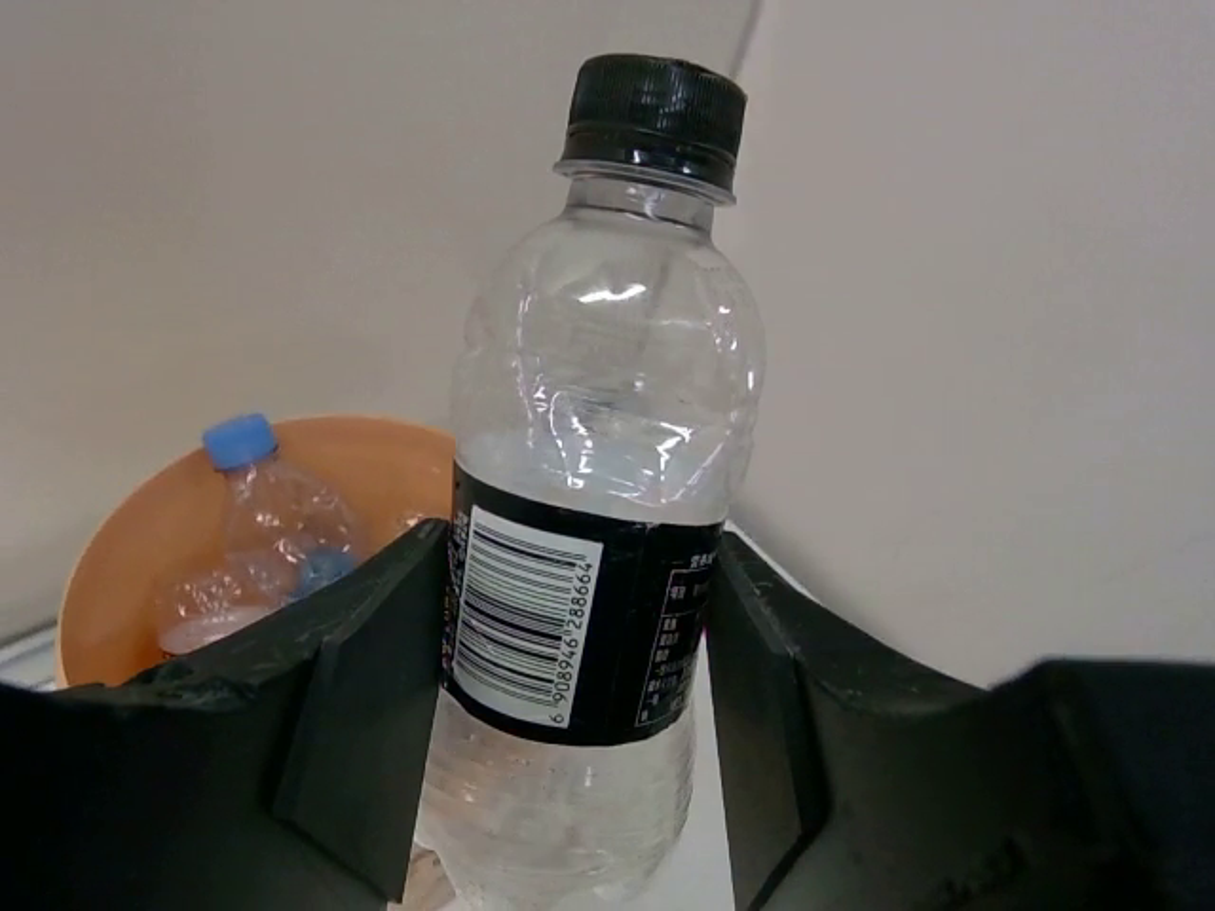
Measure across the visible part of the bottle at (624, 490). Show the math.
Real size ≈ 4.7 cm
Edge pixels: (457, 463), (726, 508)
Apparent size = √((726 - 457)² + (508 - 463)²) = 273 px
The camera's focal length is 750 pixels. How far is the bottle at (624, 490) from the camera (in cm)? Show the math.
Distance from the camera = focal length × real size / apparent size = 750 × 4.7 / 273 = 12.9 cm
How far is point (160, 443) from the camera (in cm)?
50.6
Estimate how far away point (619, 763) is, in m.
0.13
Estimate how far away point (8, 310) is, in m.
0.38
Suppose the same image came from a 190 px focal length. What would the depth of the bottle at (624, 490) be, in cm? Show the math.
Distance from the camera = focal length × real size / apparent size = 190 × 4.7 / 273 = 3.3 cm
